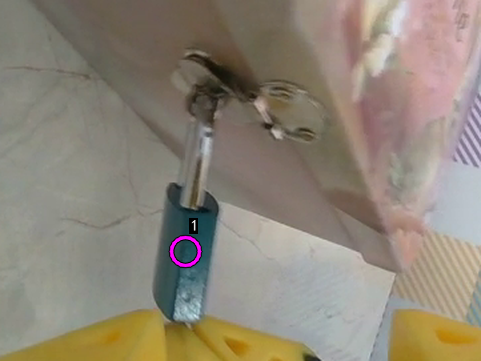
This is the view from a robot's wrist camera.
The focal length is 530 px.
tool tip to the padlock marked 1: 2.7 centimeters
